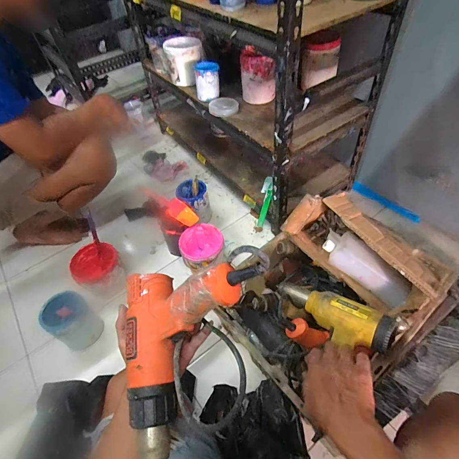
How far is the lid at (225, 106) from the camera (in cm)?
91.3
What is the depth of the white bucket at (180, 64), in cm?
101.5
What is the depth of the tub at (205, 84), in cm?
94.1
